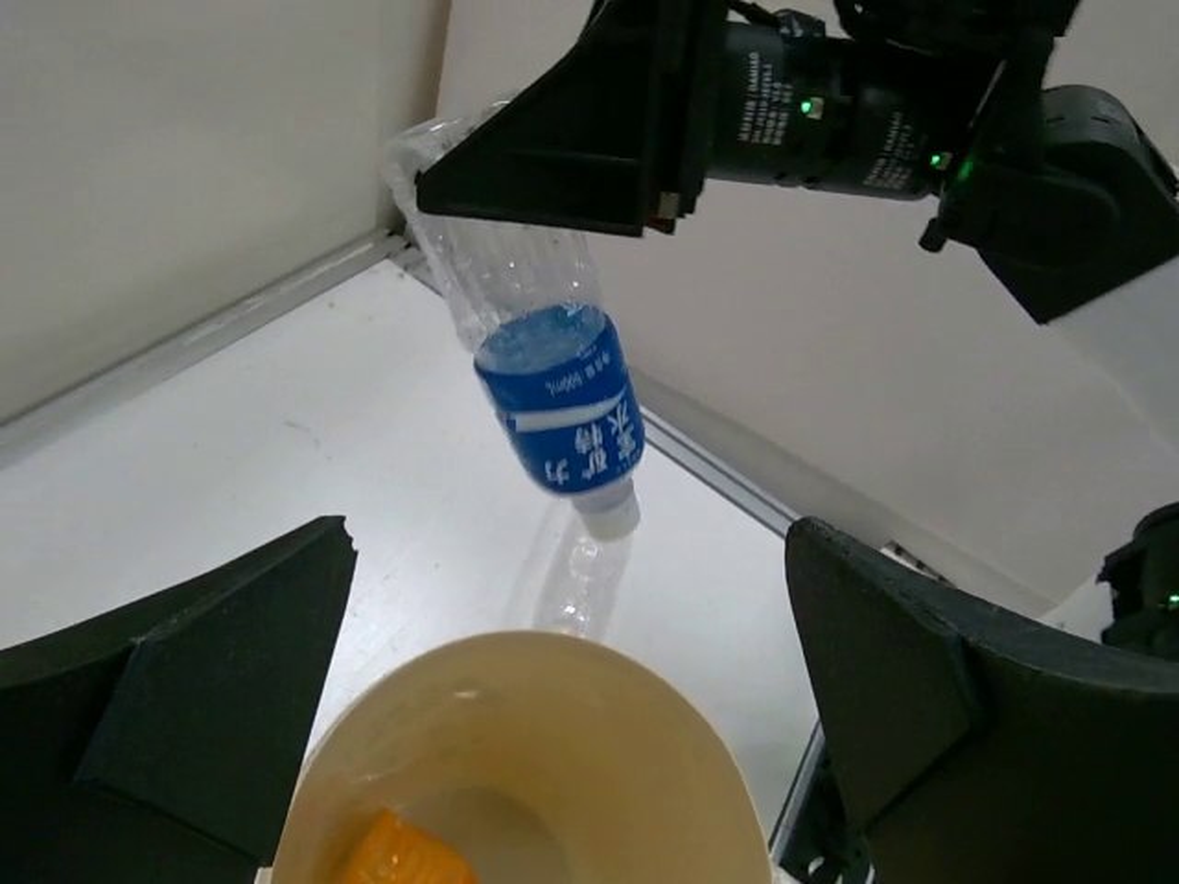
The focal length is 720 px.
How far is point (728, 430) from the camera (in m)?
0.881
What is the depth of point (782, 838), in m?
0.605
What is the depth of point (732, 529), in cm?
80.1
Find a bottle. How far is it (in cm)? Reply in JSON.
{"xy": [518, 284], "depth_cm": 29.1}
